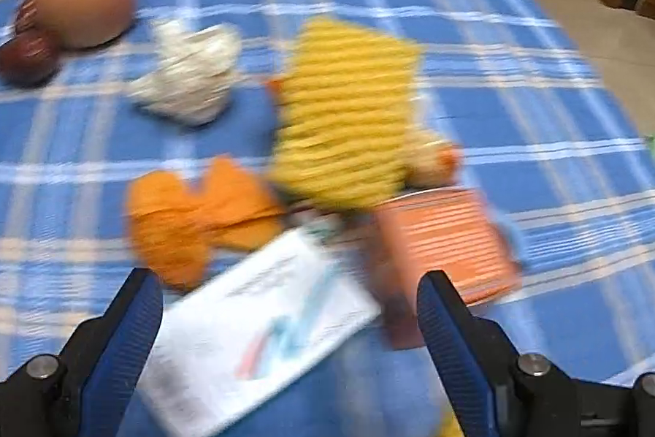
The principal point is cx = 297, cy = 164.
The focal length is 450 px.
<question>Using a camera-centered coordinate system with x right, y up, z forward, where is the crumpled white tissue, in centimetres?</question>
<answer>(-4.9, 4.0, 20.7)</answer>
